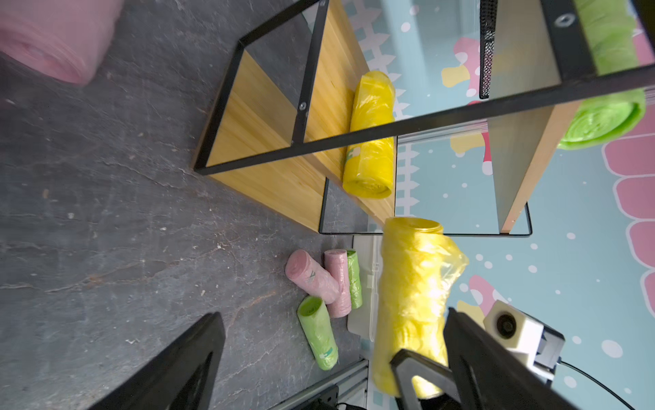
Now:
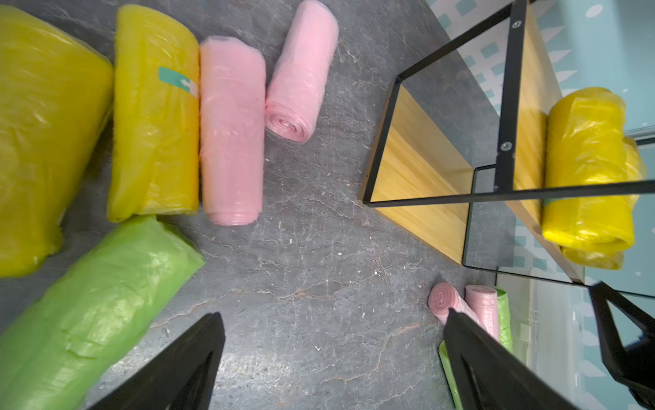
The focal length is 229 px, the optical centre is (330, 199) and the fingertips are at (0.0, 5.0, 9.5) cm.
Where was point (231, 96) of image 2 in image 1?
out of view
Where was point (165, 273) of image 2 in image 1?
out of view
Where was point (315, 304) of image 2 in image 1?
[122, 290]
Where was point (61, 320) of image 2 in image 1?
out of view
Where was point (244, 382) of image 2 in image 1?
out of view
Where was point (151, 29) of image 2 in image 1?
out of view
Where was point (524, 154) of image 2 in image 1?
[322, 117]
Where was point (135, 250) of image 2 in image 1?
out of view
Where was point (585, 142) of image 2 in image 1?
[367, 112]
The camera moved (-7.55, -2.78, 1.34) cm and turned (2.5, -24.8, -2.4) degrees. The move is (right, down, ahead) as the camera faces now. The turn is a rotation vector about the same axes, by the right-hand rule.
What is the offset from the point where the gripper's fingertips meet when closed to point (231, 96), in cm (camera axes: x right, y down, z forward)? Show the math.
Same point in image 1: out of view, so can't triangulate
Depth by eye ≈ 18.3 cm
Right of the camera ≈ -7.9 cm
Down from the camera ≈ -7.7 cm
From the fingertips = (right, down, depth) - fingertips = (-7.9, -7.7, 18.3) - (0.0, 5.0, 9.5) = (-7.9, -12.7, 8.8) cm
Would closing now pinch that exact spot? no
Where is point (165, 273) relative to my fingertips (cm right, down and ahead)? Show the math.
Same point in image 1: out of view, so can't triangulate
Depth by eye ≈ 15.2 cm
Right of the camera ≈ -11.0 cm
Down from the camera ≈ 4.7 cm
From the fingertips = (right, down, depth) - fingertips = (-11.0, 4.7, 15.2) - (0.0, 5.0, 9.5) = (-11.0, -0.3, 5.7) cm
Would closing now pinch that exact spot? no
